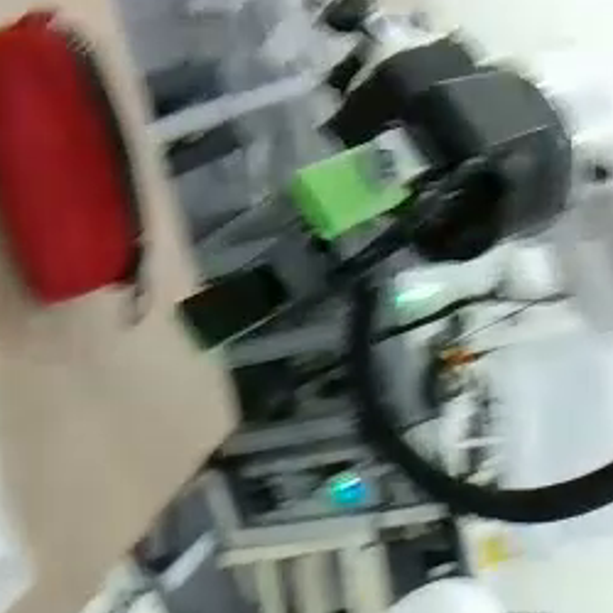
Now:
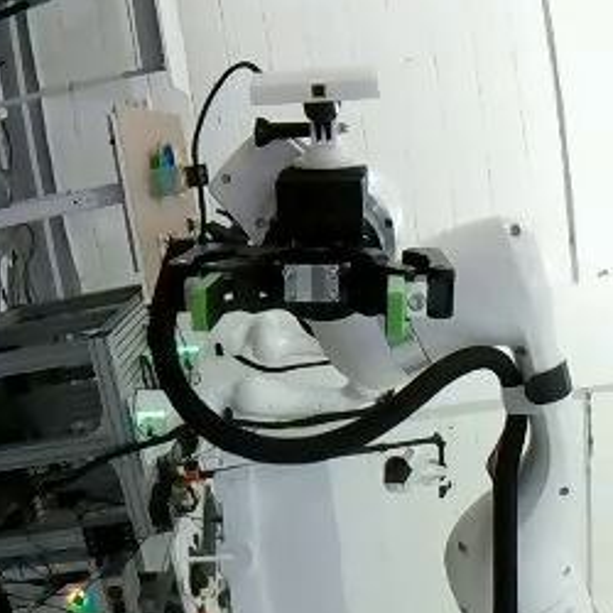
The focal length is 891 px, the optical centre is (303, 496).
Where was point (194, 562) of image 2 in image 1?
[464, 447]
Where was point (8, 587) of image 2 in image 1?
[274, 479]
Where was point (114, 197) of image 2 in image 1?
hidden
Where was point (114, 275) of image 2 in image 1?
hidden
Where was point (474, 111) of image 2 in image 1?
out of view
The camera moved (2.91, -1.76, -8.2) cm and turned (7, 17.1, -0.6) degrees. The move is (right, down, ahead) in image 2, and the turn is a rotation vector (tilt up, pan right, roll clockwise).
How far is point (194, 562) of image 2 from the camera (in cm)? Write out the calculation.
Same point in image 1: (464, 447)
Lens distortion: small
Corrected for the turn = (464, 447) rotated by (-7, -17.1, 0.6) degrees = (195, 557)
Shift in y = 557 - 562 = -5 px, too small to triangulate
Estimated depth ≈ 265.7 cm
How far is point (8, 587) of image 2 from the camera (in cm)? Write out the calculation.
Same point in image 1: (274, 479)
Lens distortion: too large to triangulate
Estimated depth ≈ 278.8 cm
